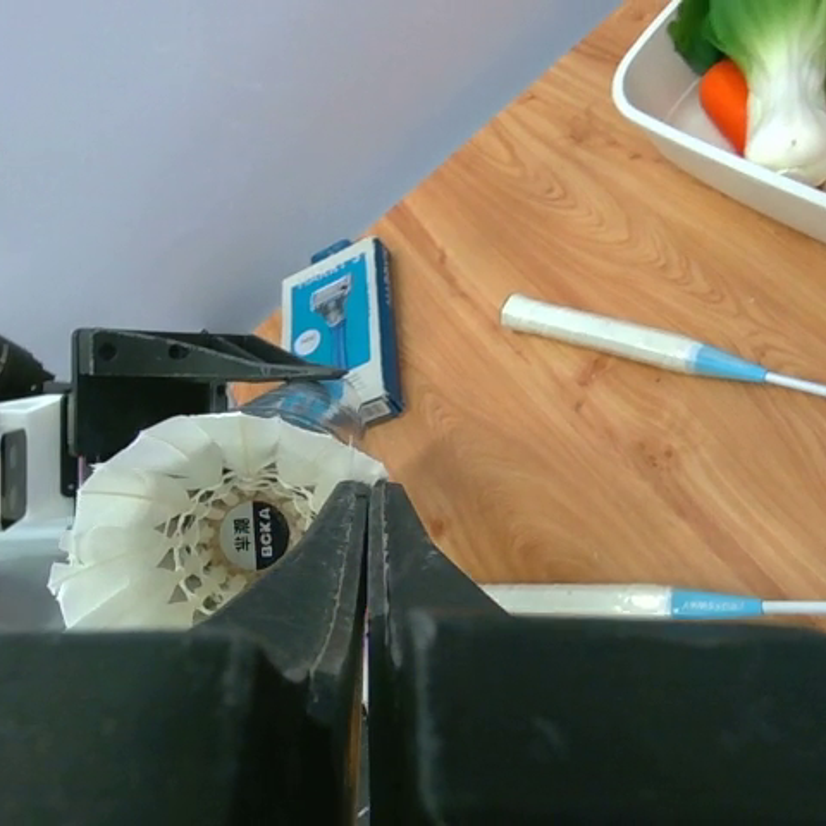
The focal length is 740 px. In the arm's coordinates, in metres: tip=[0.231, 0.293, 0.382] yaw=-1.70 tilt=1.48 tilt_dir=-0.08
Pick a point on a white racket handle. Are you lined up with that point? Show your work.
White racket handle: at (661, 348)
Spot straight below the gripper: (691, 757)
Offset right in the picture ≈ 0.043 m, after correcting for the viewing angle (in raw pixels, the point is left of the landing spot)
Offset up in the picture ≈ 0.256 m
Picture right, in the arm's axes = (cos(yaw), sin(yaw)) = (cos(-1.70), sin(-1.70)) = (-0.129, -0.992)
Picture up, in the arm's axes = (-sin(yaw), cos(yaw)) = (0.992, -0.129)
Move = offset right * picture right + offset up * picture up = 0.043 * (-0.129, -0.992) + 0.256 * (0.992, -0.129) = (0.248, -0.076) m
Target = tip + move = (0.231, 0.293) + (0.248, -0.076) = (0.479, 0.217) m
Distance to move = sqrt(0.248^2 + (-0.076)^2) = 0.259 m
Lined up (within 0.02 m)? 0.259 >= 0.02, so no
